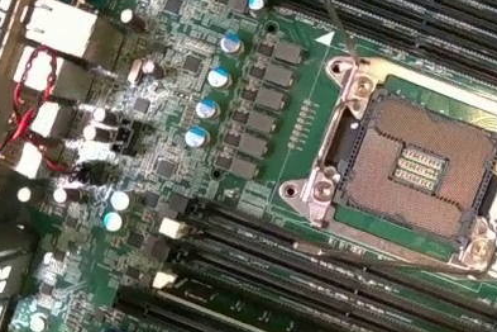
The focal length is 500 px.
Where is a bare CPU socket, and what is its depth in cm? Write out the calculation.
Pixel: (419, 164)
Endpoints: (355, 144), (485, 191)
Size in the image = sqrt((485 - 355)**2 + (191 - 144)**2) = 138 px
True size ~ 5.8 cm
Distance from the camera = focal length * true size / size in the image = 500 * 5.8 / 138 = 21.0 cm
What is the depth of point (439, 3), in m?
0.207
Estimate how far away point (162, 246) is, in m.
0.197
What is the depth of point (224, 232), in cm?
21.5
